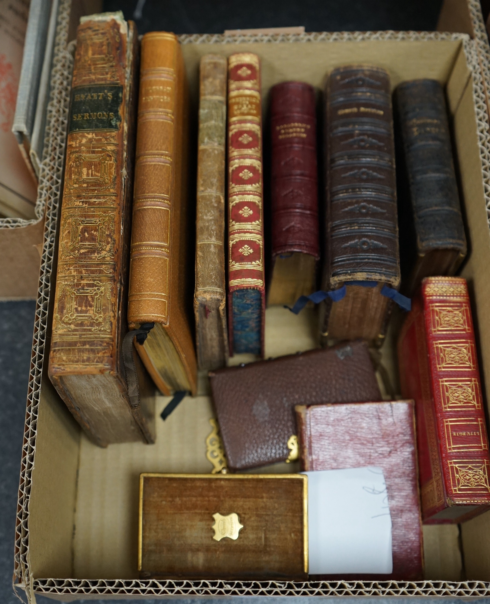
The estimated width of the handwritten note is 6.1cm.
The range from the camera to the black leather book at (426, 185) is 52.1cm.
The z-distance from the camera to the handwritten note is 50.7cm.
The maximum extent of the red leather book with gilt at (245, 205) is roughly 17.6cm.
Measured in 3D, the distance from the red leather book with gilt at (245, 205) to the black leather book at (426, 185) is 11.5cm.
